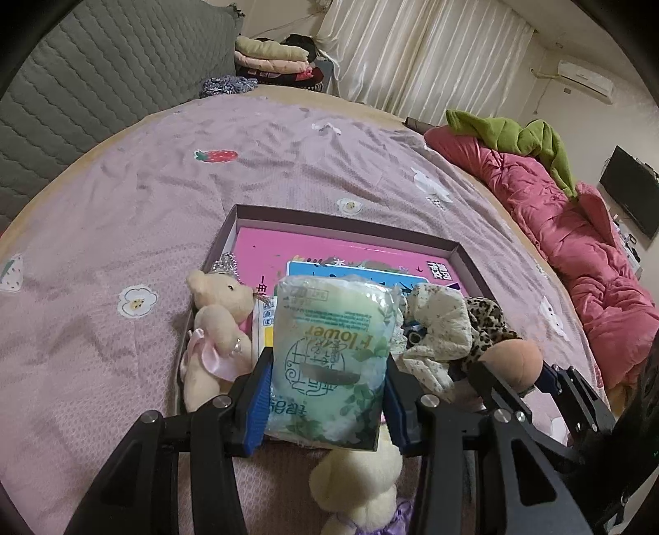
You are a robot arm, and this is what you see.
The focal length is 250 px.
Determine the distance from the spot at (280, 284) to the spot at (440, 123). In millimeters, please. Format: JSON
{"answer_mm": 3106}
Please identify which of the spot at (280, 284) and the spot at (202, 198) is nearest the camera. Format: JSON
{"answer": "spot at (280, 284)"}
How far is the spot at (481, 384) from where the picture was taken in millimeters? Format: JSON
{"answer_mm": 128}
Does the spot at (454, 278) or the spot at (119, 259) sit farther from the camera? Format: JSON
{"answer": "spot at (454, 278)"}
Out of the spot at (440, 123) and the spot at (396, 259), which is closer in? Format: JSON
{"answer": "spot at (396, 259)"}
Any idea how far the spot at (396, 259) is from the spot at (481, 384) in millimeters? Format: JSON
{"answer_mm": 198}
